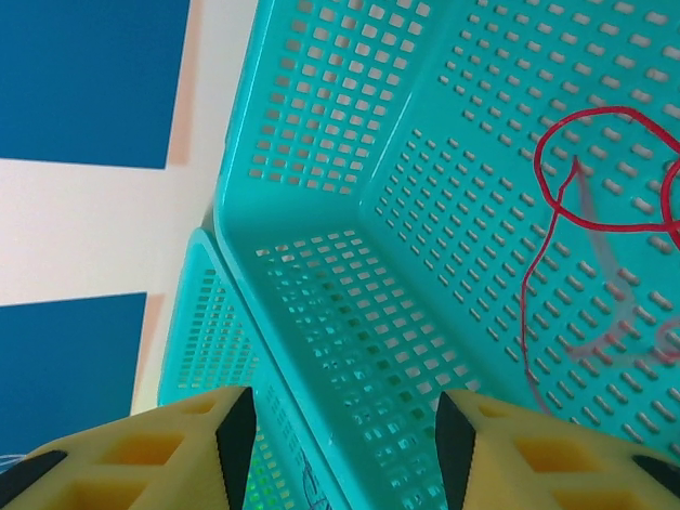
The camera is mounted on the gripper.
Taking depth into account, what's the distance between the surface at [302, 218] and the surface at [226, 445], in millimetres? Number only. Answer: 244
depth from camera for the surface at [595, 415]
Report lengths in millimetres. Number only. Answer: 201
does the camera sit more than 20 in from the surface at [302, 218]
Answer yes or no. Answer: No.
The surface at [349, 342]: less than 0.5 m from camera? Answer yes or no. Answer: Yes.
